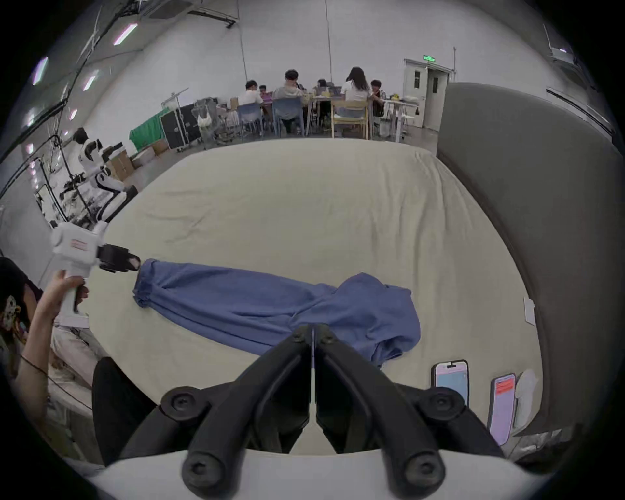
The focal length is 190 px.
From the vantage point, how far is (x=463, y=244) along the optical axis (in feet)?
1.33

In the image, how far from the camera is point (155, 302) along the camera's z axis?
33.1cm

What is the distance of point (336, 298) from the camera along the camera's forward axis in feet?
1.04

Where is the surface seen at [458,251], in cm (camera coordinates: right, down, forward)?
(38.9, 0.3, 39.4)

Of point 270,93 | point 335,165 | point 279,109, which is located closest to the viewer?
point 335,165

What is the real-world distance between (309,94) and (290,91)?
1.474ft

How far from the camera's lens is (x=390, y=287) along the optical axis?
13.09 inches

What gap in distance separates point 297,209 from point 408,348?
1.481ft

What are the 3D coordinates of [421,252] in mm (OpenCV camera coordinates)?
(265, 5, 402)

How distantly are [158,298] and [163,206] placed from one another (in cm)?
55.2

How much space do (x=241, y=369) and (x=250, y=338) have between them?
60 millimetres

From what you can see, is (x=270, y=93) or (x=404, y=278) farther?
(x=270, y=93)

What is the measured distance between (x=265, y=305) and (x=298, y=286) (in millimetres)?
71

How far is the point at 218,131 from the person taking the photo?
300.9 cm

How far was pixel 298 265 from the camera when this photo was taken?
0.40m

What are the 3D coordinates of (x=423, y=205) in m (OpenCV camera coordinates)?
(0.361, -0.145, 0.524)

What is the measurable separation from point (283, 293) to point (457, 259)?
16.76 inches

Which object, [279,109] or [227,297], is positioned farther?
[279,109]

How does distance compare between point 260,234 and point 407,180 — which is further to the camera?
point 407,180

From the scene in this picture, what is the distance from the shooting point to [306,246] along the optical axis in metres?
0.44

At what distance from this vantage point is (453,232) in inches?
17.30

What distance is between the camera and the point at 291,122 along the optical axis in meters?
3.09

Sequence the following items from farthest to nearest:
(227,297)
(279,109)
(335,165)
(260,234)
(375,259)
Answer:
(279,109), (335,165), (260,234), (375,259), (227,297)
